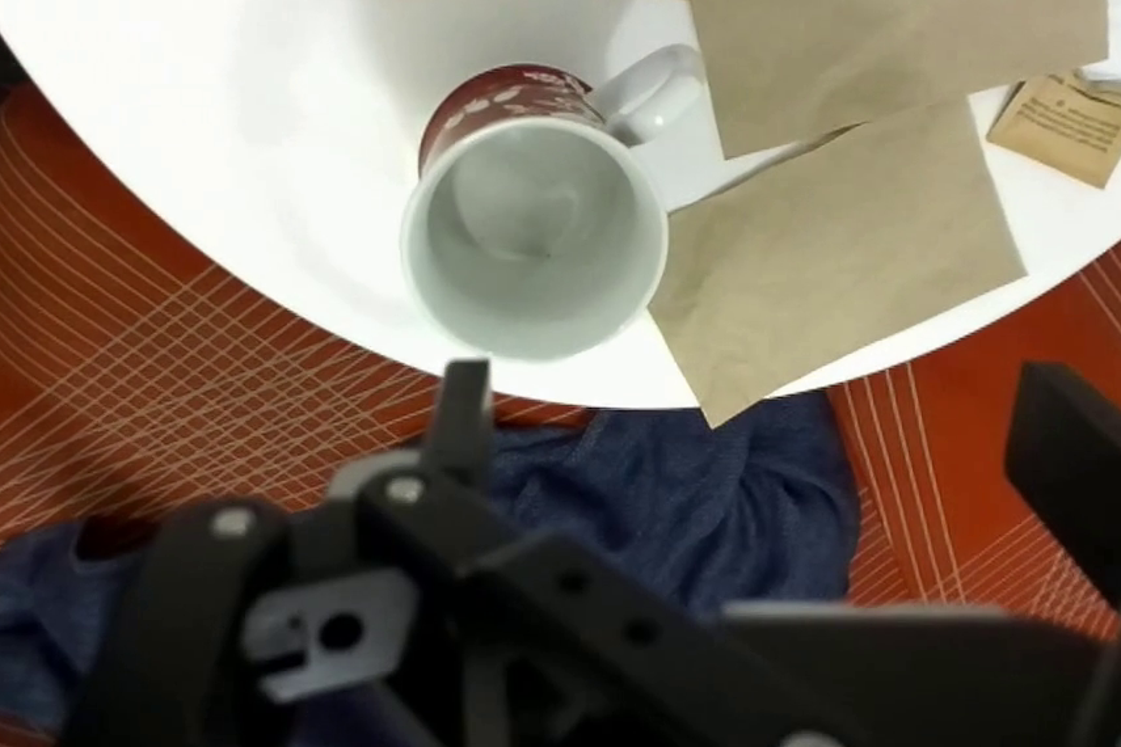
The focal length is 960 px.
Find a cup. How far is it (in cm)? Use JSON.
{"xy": [539, 219], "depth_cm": 43.2}
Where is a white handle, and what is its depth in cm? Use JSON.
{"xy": [656, 91], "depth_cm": 38.7}
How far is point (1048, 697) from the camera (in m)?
0.09
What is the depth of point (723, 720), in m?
0.07
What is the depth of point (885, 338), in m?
0.48
